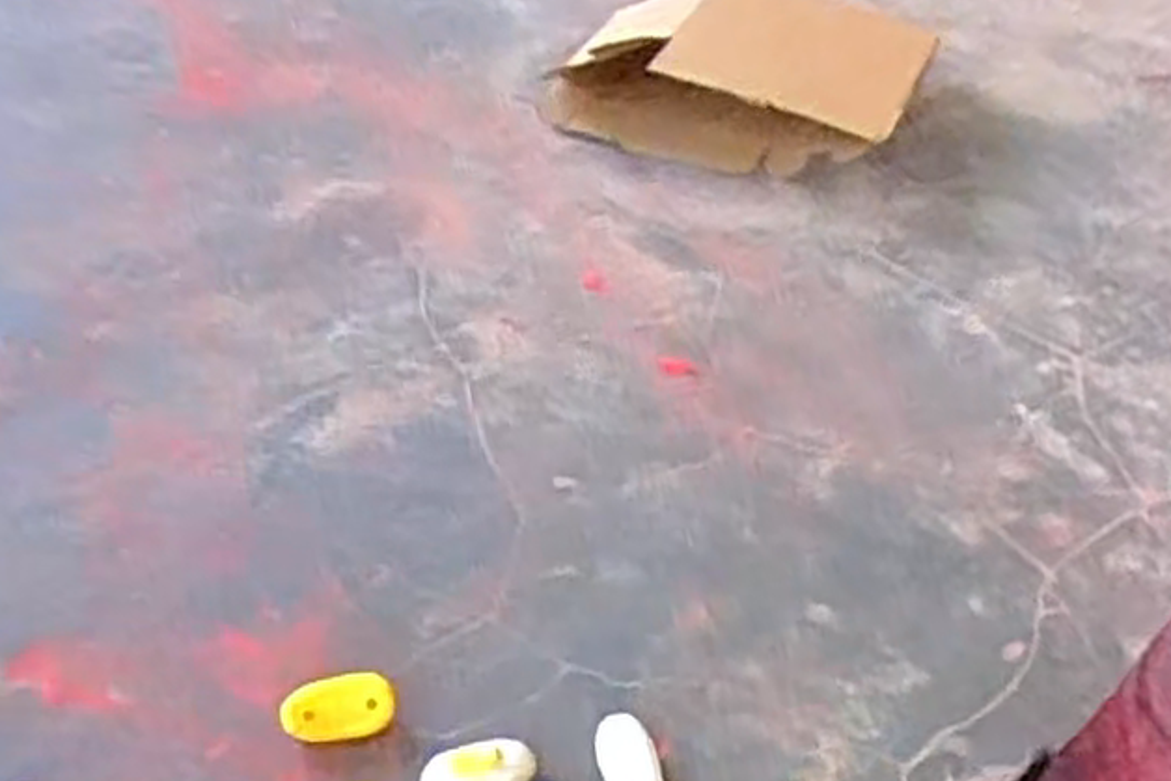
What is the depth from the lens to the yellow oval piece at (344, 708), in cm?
73.5
